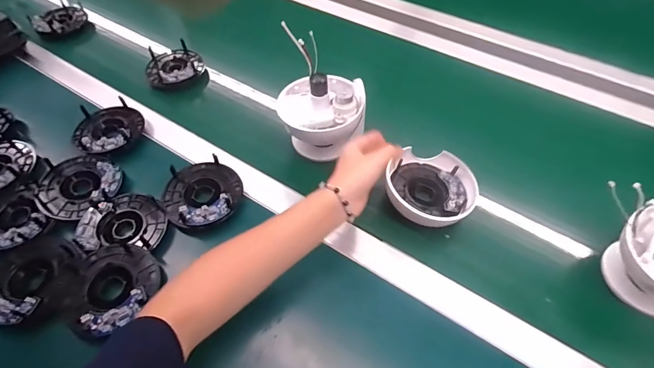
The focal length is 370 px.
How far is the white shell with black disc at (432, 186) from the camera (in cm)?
48.5
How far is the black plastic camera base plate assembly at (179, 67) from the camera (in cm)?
65.6
